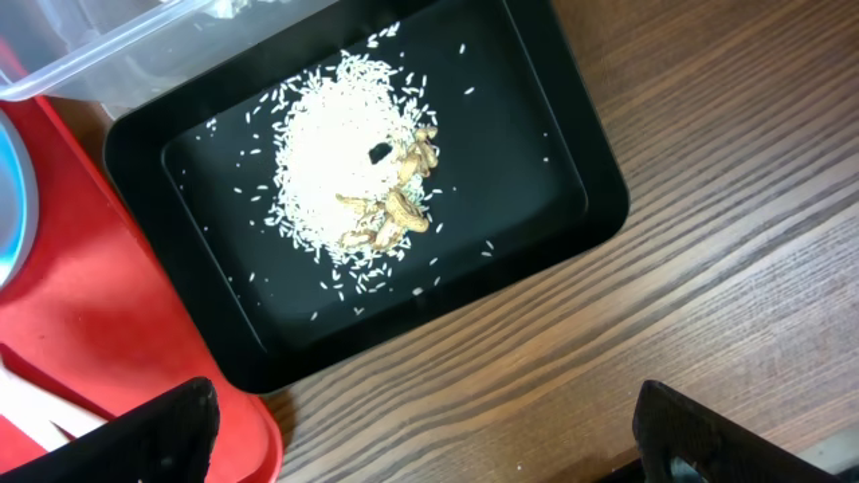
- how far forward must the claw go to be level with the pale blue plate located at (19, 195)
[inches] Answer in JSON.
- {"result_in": 7.6}
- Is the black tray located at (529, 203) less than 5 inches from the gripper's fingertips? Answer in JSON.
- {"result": false}
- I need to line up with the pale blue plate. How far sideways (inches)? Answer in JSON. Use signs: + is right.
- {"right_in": -10.5}
